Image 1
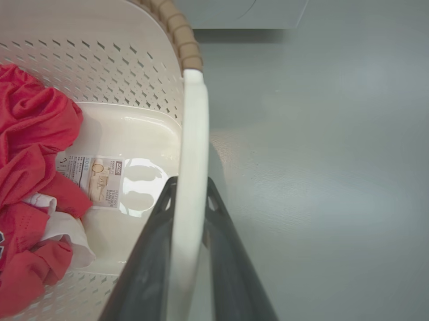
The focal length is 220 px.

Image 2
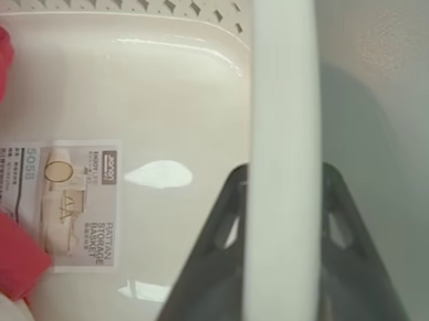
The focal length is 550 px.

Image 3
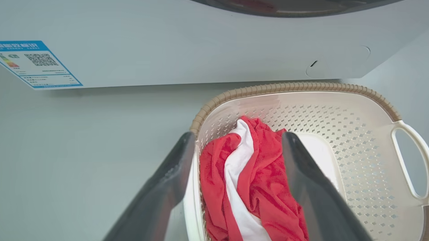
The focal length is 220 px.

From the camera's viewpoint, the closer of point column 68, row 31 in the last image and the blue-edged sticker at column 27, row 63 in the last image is point column 68, row 31 in the last image.
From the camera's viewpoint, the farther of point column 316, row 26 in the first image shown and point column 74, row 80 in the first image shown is point column 316, row 26 in the first image shown.
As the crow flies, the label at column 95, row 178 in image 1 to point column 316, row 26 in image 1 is 28 cm.
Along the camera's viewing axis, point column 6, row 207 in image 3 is 30 cm out.
